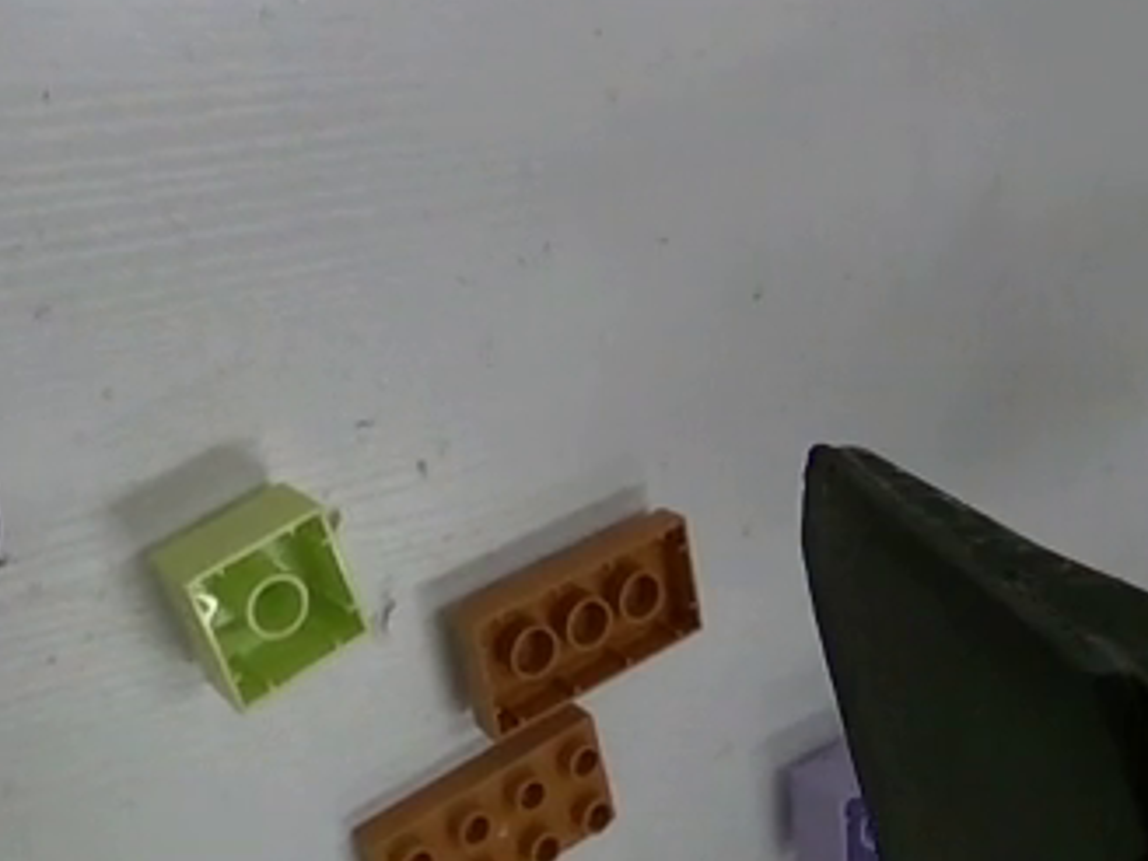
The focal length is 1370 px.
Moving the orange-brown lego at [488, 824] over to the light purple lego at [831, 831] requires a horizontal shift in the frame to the right.
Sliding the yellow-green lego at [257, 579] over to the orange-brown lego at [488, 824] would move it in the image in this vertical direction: down.
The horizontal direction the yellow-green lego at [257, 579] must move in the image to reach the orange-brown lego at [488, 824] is right.
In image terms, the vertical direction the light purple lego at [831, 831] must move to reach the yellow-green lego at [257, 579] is up.
